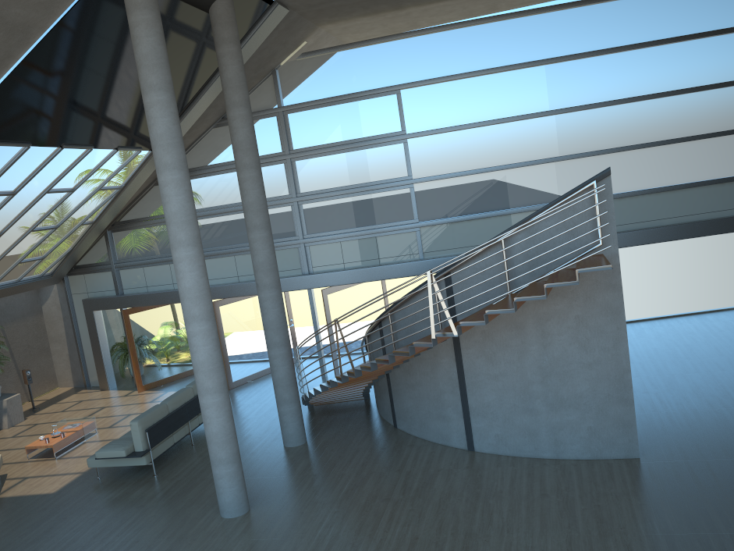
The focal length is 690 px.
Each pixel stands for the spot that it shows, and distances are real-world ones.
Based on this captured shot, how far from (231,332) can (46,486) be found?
527 cm

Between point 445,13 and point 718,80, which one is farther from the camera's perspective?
point 445,13

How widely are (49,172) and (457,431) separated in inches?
311

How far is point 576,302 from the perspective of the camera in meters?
8.61

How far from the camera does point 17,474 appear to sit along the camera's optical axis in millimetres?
11518

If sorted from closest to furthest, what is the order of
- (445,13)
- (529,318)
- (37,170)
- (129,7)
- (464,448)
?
1. (129,7)
2. (529,318)
3. (464,448)
4. (37,170)
5. (445,13)

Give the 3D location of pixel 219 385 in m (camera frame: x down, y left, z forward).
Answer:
(1.36, 1.83, 8.53)

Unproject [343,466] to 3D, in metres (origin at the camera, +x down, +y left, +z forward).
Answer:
(2.72, 0.33, 9.84)

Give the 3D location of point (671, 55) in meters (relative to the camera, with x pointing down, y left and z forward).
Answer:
(-4.16, -5.76, 13.26)

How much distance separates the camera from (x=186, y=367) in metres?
16.9

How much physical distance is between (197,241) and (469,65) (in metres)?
7.54

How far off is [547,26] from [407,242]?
4.93 metres

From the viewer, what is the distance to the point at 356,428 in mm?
11331

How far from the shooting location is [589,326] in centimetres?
860

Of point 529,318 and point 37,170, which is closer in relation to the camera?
point 529,318

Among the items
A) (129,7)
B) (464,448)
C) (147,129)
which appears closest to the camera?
(129,7)

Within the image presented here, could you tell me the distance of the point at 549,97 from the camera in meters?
13.5

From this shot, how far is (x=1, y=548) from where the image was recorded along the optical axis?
8776 mm

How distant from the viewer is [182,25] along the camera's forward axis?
1011cm

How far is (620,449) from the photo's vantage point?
28.7 feet

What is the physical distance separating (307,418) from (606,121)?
315 inches

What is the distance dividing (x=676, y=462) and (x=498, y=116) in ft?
24.7

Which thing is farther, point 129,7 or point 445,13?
point 445,13
